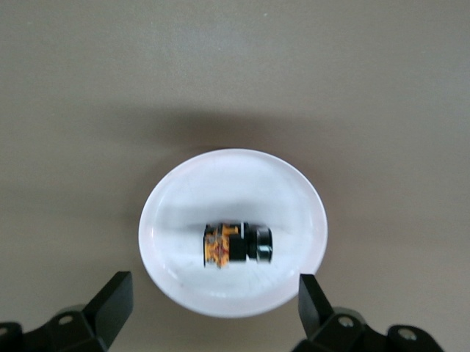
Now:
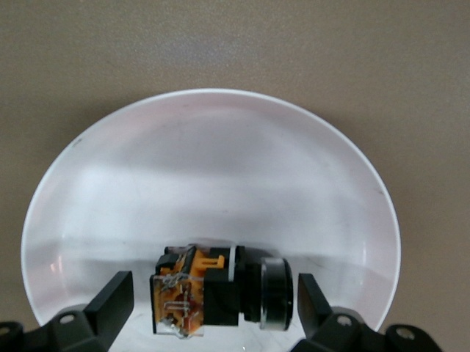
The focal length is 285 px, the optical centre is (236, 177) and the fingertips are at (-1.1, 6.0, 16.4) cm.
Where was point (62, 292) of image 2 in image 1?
[153, 248]
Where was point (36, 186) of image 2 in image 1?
[146, 198]
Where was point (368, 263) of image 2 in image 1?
[313, 229]
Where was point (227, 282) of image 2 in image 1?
[241, 239]
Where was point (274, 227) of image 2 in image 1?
[263, 212]
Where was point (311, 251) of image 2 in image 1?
[283, 224]
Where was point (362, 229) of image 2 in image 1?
[309, 212]
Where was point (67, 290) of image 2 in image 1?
[156, 247]
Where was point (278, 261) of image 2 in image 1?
[265, 230]
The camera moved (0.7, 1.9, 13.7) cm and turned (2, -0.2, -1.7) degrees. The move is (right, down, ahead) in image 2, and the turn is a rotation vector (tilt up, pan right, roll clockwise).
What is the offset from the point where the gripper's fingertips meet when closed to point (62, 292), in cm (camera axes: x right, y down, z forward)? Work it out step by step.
Match in image 1: (153, 248)
Lens distortion: small
With the camera's turn undone = (153, 248) rotated by (-2, 0.2, 1.7) degrees = (151, 256)
Disparity in x = 151 - 62 = 89 px
Pixels from centre = 151 - 236 = -85 px
Depth = (focal length × move right - pixels from centre × move ahead) / disparity = (285 × 0.7 - (-85) × 13.7) / 89 = (199.5 - (-1164.5)) / 89 = 1364 / 89 = 15.3 cm
Right of the camera ≈ -9.5 cm
Down from the camera ≈ 6.3 cm
From the fingertips = (right, down, depth) - fingertips = (-9.5, 6.3, 15.3) - (-1.1, 6.0, 16.4) = (-8.4, 0.3, -1.1) cm
Between the fingers? no
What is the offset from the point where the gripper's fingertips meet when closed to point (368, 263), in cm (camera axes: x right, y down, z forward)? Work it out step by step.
Match in image 1: (313, 229)
Lens distortion: small
With the camera's turn undone = (313, 229) rotated by (-2, 0.2, 1.7) degrees = (313, 242)
Disparity in x = 313 - 368 = -55 px
Pixels from centre = 313 - 236 = 77 px
Depth = (focal length × move right - pixels from centre × move ahead) / disparity = (285 × 0.7 - 77 × 13.7) / (-55) = (199.5 - 1054.9) / (-55) = -855.4 / (-55) = 15.6 cm
Right of the camera = (x - centre x) × depth / focal length = (368 - 236) × 15.6 / 285 = 7.2 cm
Down from the camera = (y - centre y) × depth / focal length = (263 - 177) × 15.6 / 285 = 4.7 cm
From the fingertips = (right, down, depth) - fingertips = (7.2, 4.7, 15.6) - (-1.1, 6.0, 16.4) = (8.3, -1.3, -0.8) cm
Between the fingers? no
